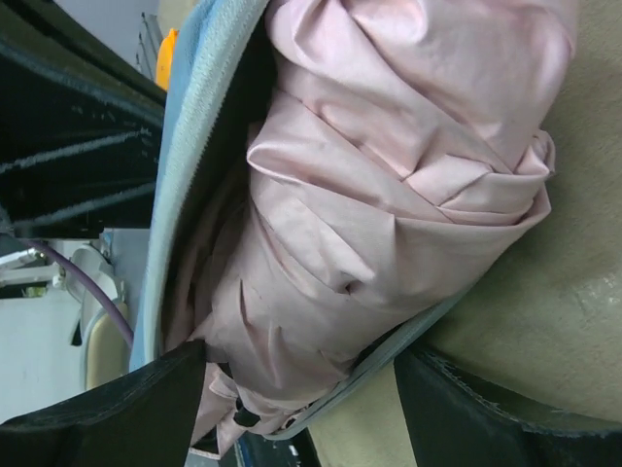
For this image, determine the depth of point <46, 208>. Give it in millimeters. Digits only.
146

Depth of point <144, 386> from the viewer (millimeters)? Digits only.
91

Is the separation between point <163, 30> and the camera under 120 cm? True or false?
True

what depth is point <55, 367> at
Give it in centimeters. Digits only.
240.6

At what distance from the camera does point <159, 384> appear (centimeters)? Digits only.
9.5

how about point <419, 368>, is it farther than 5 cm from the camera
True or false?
True

